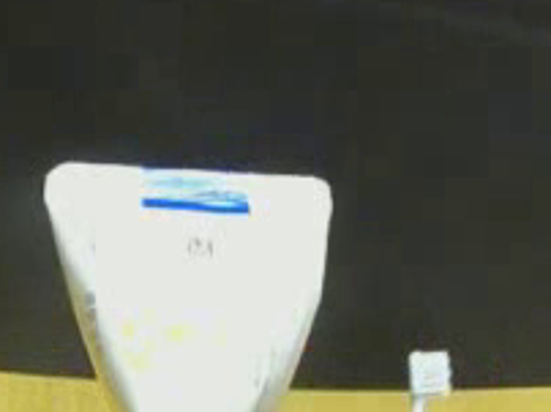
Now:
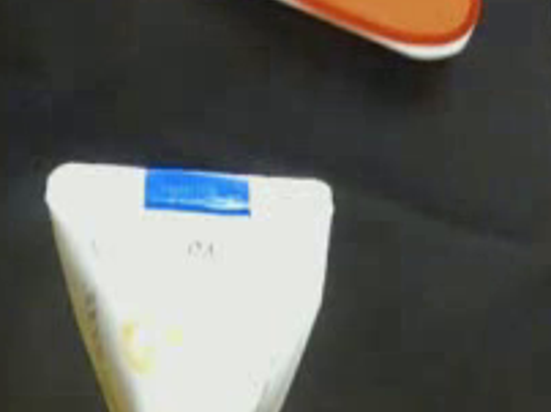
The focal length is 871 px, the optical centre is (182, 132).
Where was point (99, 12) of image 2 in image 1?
out of view
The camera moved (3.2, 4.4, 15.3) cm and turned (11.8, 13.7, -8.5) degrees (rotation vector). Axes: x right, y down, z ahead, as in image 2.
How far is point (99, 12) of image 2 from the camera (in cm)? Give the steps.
Match in image 1: out of view, so can't triangulate
Estimated depth ≈ 41.9 cm
